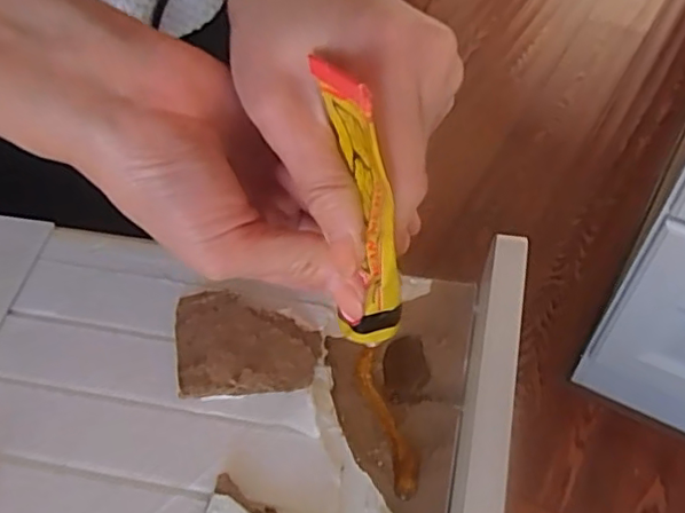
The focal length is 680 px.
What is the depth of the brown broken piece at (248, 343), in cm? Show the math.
Edge pixels: (175, 343), (322, 343)
Real span ≈ 6.1 cm
Span in pixels = 322 − 175 = 147 px
Distance = focal length × real span ÷ span in pixels = 680 × 6.1 ÷ 147 = 28.2 cm
